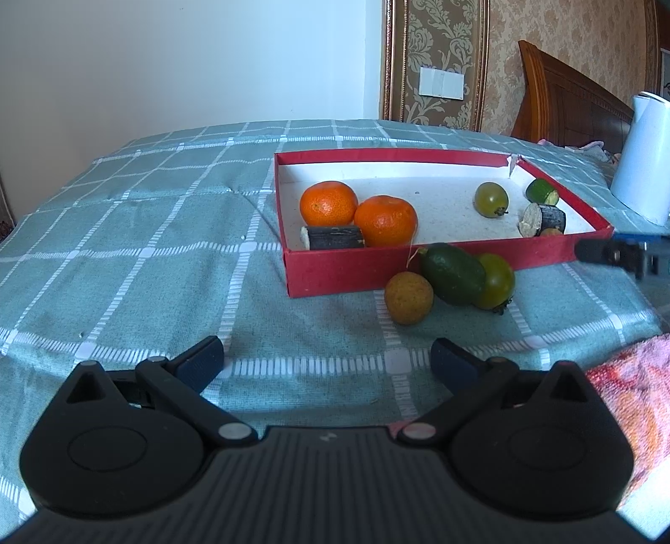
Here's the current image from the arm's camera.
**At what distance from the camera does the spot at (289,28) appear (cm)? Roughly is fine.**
around 65 cm

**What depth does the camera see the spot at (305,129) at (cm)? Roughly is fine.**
around 54 cm

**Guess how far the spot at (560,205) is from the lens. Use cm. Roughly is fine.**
around 29 cm

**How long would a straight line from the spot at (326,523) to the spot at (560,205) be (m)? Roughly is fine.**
around 0.39 m

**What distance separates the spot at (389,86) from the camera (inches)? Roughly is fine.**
around 30 in

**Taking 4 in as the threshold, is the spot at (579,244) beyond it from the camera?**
yes

